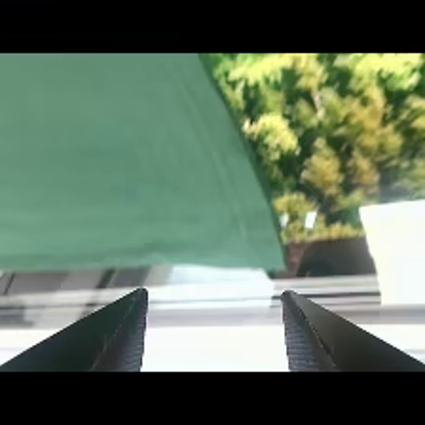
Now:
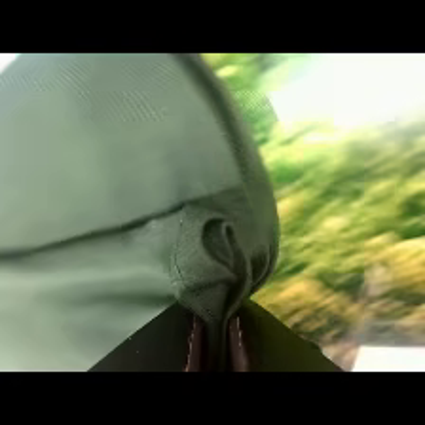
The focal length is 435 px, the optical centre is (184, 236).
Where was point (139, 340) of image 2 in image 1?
on the gripper
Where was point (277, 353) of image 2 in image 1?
on the gripper
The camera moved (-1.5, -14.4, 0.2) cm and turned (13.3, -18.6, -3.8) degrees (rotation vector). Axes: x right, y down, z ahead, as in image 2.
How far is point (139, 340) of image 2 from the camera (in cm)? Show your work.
Match in image 1: it moves with the camera, so can't triangulate
Depth by eye: about 11.3 cm
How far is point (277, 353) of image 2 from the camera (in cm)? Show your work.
Match in image 1: it moves with the camera, so can't triangulate
Depth by eye: about 10.9 cm
